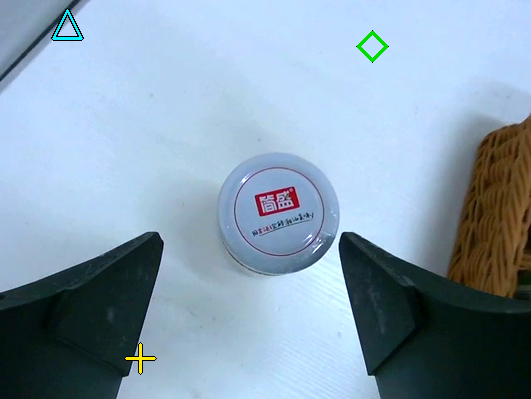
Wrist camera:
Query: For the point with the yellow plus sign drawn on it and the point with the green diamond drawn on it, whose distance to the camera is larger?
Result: the point with the green diamond drawn on it
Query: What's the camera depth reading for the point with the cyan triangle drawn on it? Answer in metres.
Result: 0.284m
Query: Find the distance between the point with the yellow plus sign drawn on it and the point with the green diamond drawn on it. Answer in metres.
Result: 0.329m
